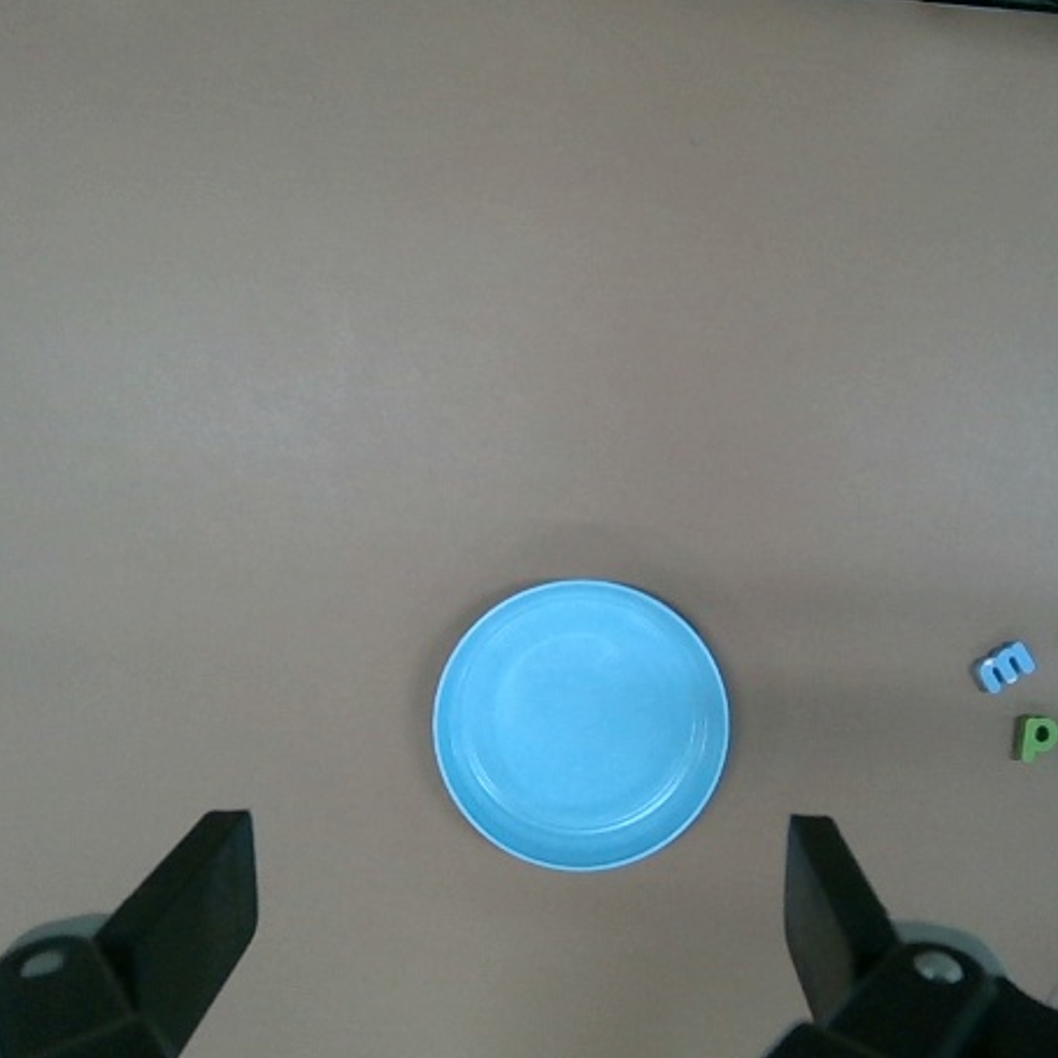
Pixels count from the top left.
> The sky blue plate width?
19.9 cm.
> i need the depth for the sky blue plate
62.7 cm.
